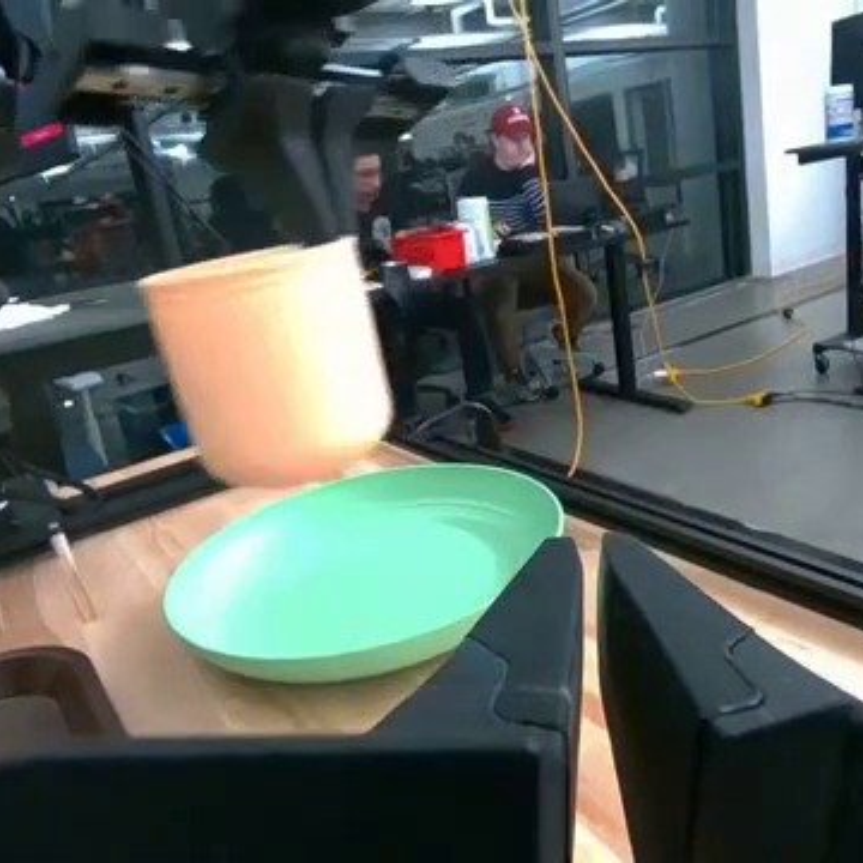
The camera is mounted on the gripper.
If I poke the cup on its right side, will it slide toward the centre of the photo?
No.
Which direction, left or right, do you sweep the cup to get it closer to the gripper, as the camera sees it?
Right.
